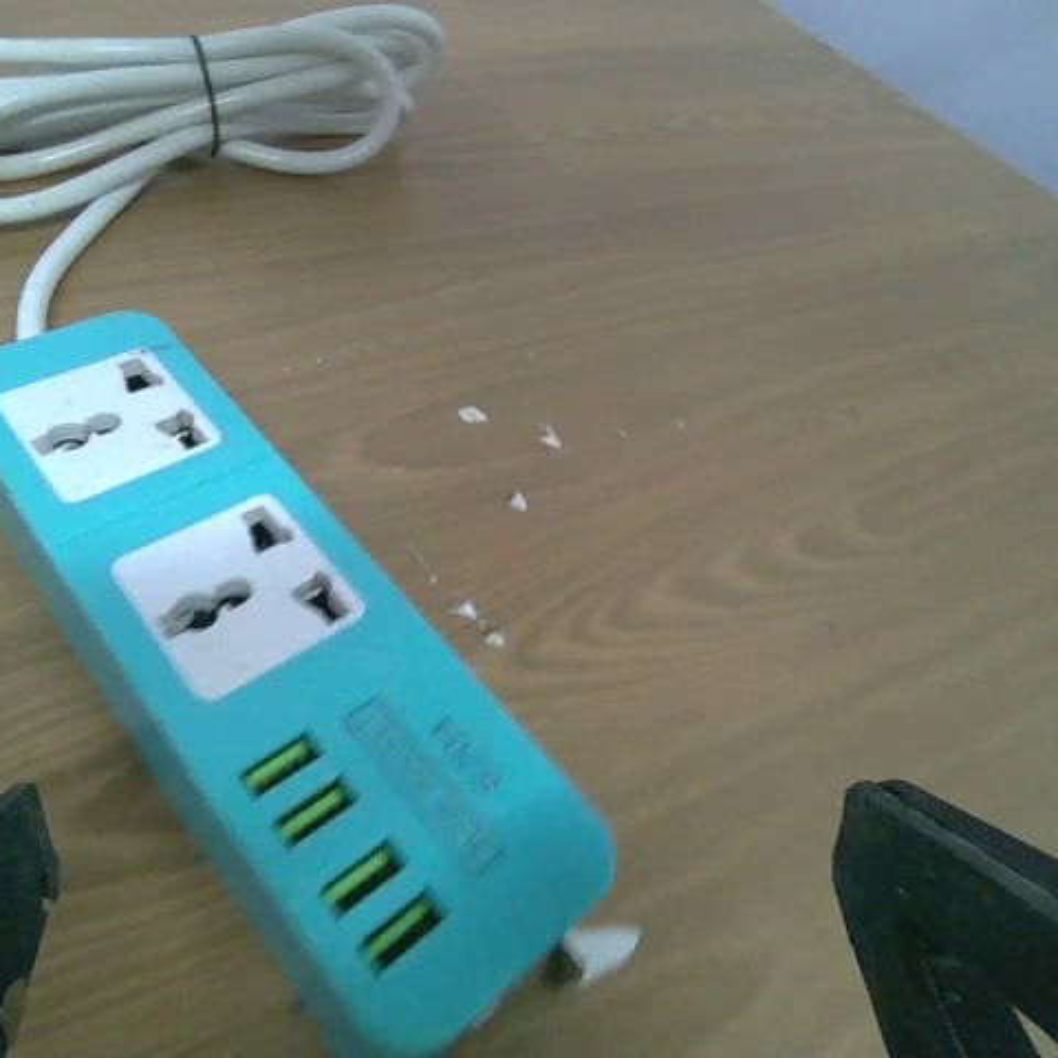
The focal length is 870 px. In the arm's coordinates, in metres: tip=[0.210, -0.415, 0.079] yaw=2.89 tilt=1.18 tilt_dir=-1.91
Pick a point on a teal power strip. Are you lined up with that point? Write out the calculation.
Teal power strip: at (408, 854)
Spot straight below the gripper: (393, 946)
Error right in the picture ≈ 0.002 m
Error up in the picture ≈ 0.013 m
Picture right, in the arm's axes = (cos(yaw), sin(yaw)) = (cos(2.89), sin(2.89)) = (-0.969, 0.249)
Picture up, in the arm's axes = (-sin(yaw), cos(yaw)) = (-0.249, -0.969)
Move = error right × picture right + error up × picture up = 0.002 × (-0.969, 0.249) + 0.013 × (-0.249, -0.969) = (-0.005, -0.012) m
Target = tip + move = (0.210, -0.415) + (-0.005, -0.012) = (0.205, -0.427) m
Length of the move = √((-0.005)² + (-0.012)²) = 0.013 m
Lined up (within 0.02 m)? 0.013 < 0.02, so yes
